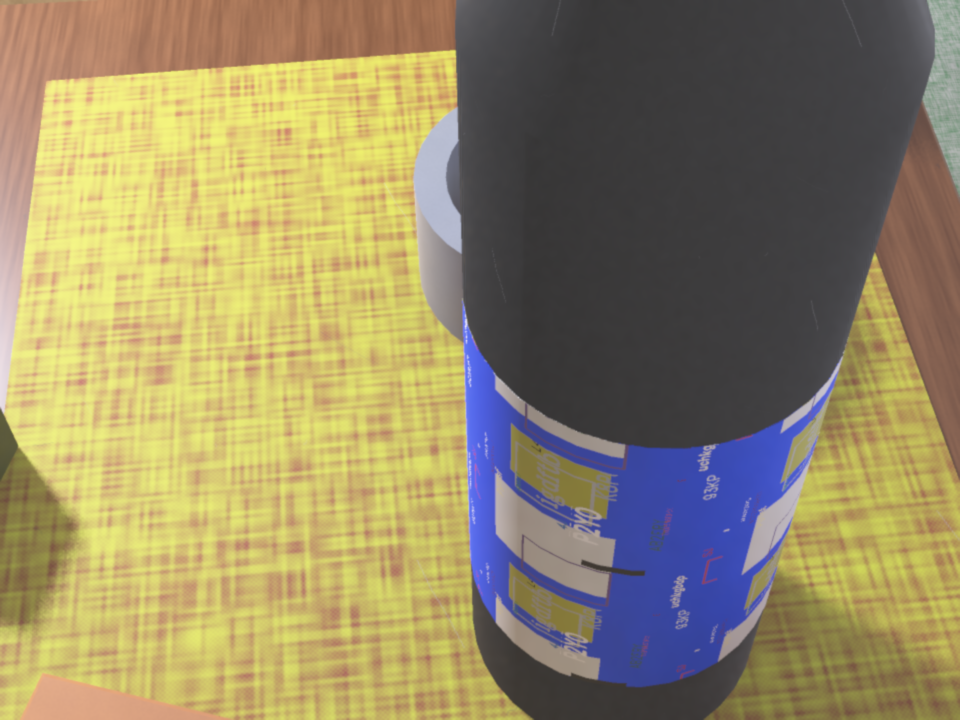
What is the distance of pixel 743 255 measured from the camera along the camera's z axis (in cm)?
25.0

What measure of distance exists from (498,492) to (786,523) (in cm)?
7.4

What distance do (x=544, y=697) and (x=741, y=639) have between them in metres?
0.059

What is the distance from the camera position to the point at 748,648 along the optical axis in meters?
0.413

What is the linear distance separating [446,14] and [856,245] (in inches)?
15.55

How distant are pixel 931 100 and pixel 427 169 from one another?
1483mm

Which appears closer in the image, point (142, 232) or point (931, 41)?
point (931, 41)

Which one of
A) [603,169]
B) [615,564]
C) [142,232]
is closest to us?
[603,169]

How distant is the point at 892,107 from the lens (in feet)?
0.793

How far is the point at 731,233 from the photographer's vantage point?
244 millimetres

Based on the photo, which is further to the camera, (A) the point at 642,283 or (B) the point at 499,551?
(B) the point at 499,551

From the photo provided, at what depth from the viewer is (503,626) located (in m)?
0.395

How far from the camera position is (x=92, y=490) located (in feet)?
1.559

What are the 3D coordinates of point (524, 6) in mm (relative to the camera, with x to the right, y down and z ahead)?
(8, -60, 240)

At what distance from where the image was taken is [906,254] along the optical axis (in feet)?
1.764

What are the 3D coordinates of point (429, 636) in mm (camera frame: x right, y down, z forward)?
(-16, 86, 441)

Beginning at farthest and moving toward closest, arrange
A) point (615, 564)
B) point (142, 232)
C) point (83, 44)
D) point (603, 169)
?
point (83, 44), point (142, 232), point (615, 564), point (603, 169)

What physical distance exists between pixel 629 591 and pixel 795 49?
15.9 centimetres

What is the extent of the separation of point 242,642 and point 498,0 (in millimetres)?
257

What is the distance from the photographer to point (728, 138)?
232 millimetres

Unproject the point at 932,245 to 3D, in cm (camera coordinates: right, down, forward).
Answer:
(17.2, -4.4, 54.0)

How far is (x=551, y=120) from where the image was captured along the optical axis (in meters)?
0.240

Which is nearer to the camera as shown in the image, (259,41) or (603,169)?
(603,169)
